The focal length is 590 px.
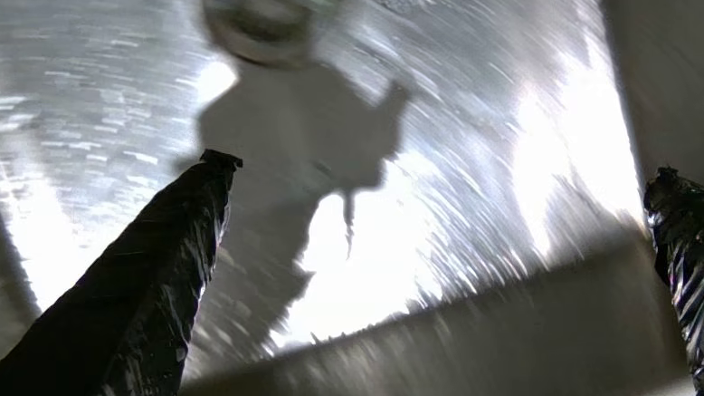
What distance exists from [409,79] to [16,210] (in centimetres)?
31.1

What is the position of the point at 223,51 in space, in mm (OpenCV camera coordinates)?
(-96, -109, 458)

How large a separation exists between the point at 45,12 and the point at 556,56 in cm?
38.6

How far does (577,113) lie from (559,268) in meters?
0.126

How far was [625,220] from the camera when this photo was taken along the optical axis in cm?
48.1

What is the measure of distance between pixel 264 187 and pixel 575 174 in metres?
0.250

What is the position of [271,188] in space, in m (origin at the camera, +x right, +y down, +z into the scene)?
(-0.062, -0.006, 0.470)

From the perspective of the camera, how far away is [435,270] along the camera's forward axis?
19.00 inches

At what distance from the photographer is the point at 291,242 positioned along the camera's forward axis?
0.476 m

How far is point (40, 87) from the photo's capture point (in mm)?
448

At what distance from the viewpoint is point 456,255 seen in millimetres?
483

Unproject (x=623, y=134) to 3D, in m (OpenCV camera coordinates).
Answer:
(0.220, -0.051, 0.477)

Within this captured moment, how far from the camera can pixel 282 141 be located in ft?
1.519

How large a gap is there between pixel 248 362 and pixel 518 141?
280 millimetres

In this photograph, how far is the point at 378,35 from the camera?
0.463m

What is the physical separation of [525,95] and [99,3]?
32.8cm

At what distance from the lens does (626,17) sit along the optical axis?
41.5 cm

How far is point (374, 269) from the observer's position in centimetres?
48.1
